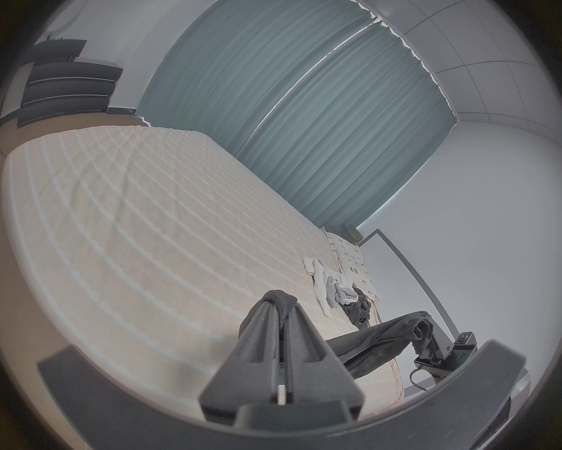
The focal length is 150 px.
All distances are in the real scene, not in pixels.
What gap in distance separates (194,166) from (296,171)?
1.15 meters

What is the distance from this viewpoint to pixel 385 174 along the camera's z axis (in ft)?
5.12

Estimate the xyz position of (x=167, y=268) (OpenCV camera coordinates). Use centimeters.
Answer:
(-26.7, 10.4, 30.1)

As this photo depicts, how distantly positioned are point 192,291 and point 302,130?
5.372ft

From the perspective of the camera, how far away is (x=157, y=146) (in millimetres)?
558

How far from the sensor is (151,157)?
0.49 meters

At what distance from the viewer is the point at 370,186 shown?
164.4cm

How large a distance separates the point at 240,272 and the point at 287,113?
1.56m

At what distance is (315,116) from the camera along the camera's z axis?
1.33 meters

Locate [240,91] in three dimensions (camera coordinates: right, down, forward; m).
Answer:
(-0.417, -1.376, 1.231)

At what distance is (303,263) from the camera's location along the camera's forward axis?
77.9cm

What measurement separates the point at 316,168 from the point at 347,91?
910mm

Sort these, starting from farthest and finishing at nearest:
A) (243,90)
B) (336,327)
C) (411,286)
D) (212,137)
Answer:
(212,137) → (243,90) → (411,286) → (336,327)

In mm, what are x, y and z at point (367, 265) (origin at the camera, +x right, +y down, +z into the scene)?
(861, 401, 1349)

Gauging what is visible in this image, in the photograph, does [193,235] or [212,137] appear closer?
[193,235]

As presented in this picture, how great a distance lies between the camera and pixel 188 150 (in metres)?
0.76

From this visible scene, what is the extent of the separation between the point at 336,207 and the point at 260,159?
3.490 feet

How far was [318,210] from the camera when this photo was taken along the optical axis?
6.006 feet

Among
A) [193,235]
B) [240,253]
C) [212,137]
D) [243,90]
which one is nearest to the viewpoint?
[193,235]

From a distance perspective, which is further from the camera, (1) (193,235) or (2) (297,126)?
(2) (297,126)

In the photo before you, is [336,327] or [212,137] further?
[212,137]

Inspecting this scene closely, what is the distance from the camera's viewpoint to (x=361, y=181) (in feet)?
5.33

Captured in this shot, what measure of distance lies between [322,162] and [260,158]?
0.68 m
